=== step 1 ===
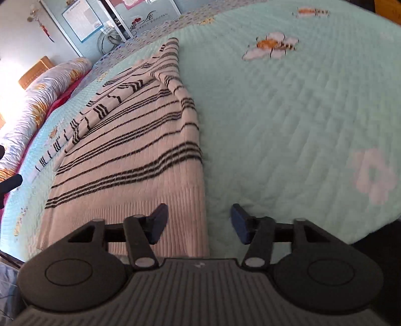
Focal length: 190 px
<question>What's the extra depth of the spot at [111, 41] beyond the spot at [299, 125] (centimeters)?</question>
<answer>Around 171.8 centimetres</answer>
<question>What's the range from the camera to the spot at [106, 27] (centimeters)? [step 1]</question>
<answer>Around 170.4 centimetres</answer>
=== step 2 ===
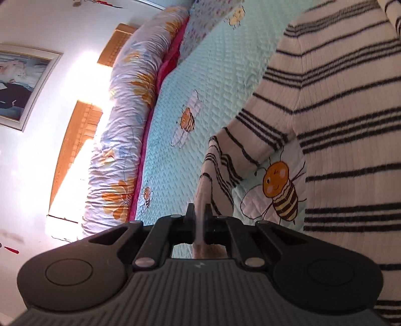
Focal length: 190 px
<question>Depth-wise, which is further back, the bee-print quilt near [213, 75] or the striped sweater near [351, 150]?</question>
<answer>The bee-print quilt</answer>
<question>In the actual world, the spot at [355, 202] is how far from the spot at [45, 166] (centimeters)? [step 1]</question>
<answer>Around 76.5 centimetres</answer>
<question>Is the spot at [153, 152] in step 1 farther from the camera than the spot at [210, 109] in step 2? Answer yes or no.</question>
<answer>No</answer>
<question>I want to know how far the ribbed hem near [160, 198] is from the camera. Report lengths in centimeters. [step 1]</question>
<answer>Around 18.4 centimetres</answer>
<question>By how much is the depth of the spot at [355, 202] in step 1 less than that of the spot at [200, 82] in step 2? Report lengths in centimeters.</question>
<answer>43.4 centimetres</answer>
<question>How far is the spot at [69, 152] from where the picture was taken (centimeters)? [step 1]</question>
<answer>Around 37.1 centimetres</answer>
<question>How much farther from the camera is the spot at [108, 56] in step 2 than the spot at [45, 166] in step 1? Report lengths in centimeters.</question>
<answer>64.9 centimetres</answer>
